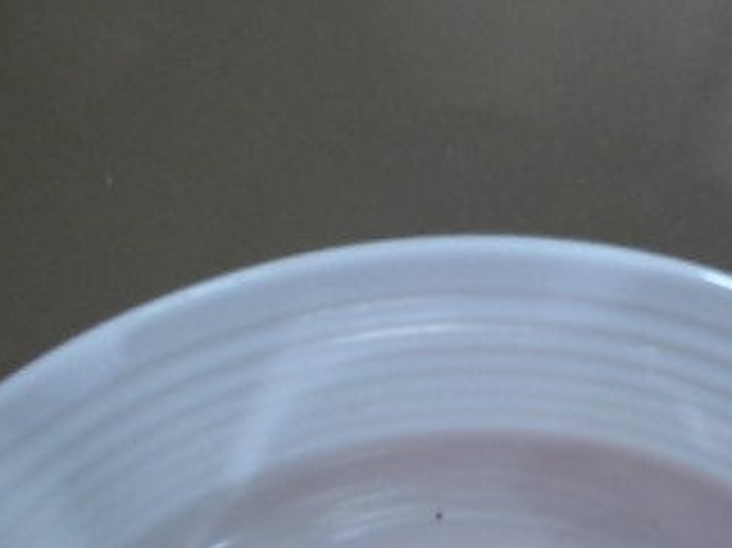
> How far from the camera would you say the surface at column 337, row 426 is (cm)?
About 15.1 centimetres.
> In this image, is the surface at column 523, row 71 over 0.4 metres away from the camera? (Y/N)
N
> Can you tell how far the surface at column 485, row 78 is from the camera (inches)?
It's 6.9 inches away.
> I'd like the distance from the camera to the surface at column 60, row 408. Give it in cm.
The surface at column 60, row 408 sits about 14.6 centimetres away.
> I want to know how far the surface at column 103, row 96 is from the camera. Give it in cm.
I'd say 17.5 centimetres.
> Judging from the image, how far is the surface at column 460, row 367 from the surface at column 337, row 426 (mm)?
I'd say 20 millimetres.
